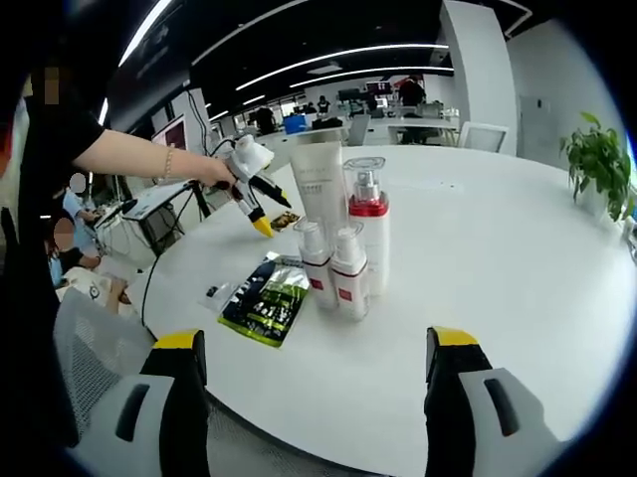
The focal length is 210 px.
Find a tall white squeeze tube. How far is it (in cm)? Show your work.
Location: (320, 185)
Edge pixels: (300, 197), (344, 191)
Apparent size = √((344 - 300)² + (197 - 191)²) = 44 px
Real size ≈ 4.8 cm
Distance = focal length × real size / apparent size = 210 × 4.8 / 44 = 22.9 cm
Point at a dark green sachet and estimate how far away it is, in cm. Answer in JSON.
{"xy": [266, 301], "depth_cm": 28.2}
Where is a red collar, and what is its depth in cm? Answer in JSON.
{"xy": [367, 209], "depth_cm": 18.8}
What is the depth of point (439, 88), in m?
4.00
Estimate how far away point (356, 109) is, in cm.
453.6
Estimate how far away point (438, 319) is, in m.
0.20
